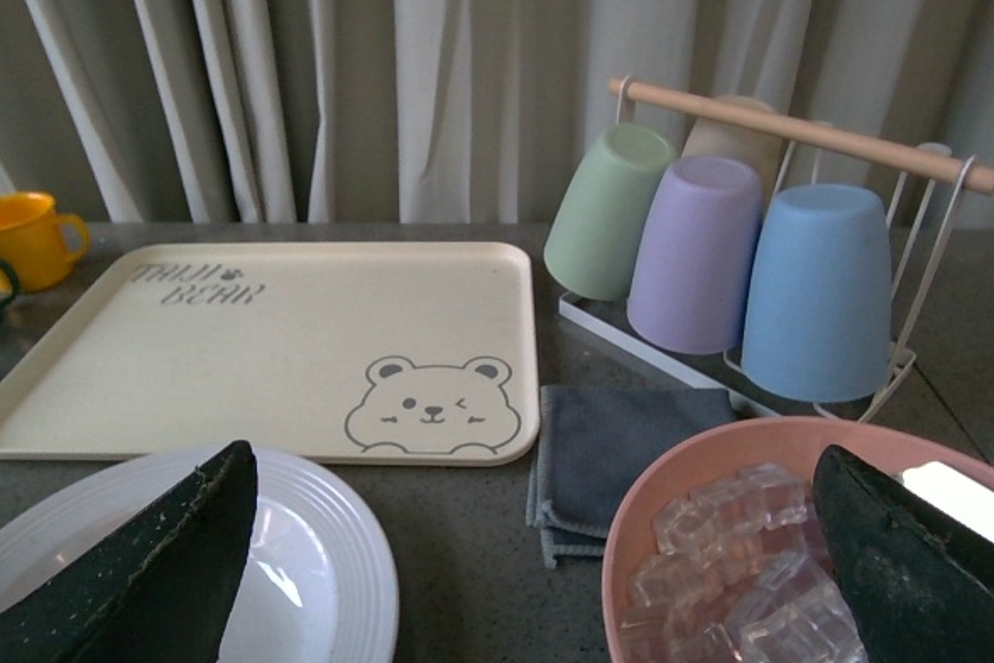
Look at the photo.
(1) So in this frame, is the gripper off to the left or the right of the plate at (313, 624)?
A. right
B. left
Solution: A.
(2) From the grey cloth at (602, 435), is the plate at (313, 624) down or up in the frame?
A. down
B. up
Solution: A.
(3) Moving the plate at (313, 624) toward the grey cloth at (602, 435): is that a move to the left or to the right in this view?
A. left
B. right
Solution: B.
